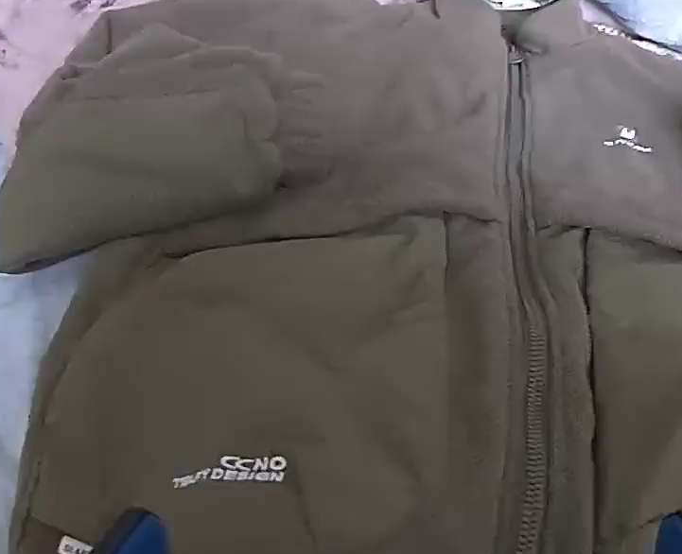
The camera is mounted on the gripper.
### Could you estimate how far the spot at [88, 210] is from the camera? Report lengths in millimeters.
397 mm.

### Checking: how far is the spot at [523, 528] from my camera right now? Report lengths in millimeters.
245 mm.

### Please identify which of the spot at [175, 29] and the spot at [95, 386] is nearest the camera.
The spot at [95, 386].

